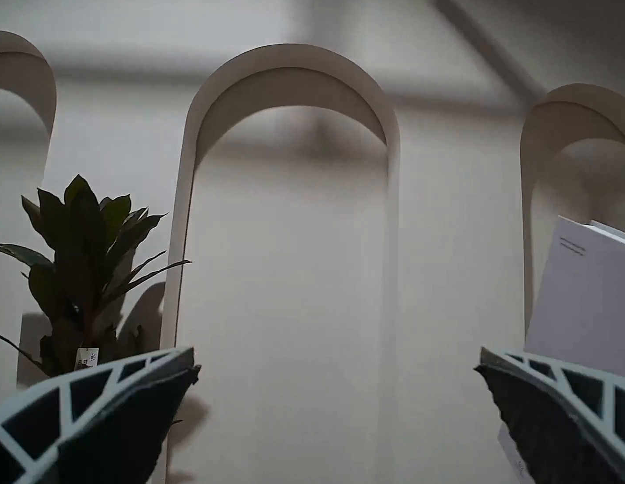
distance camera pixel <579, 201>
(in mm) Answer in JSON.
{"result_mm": 1812}
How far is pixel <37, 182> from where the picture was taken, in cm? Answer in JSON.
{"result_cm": 166.8}
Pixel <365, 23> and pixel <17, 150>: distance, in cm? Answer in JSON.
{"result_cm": 151.7}
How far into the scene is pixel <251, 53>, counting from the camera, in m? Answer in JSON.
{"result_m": 1.639}
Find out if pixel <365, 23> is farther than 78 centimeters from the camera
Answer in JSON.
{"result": true}
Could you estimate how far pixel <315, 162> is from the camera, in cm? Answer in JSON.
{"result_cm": 175.6}
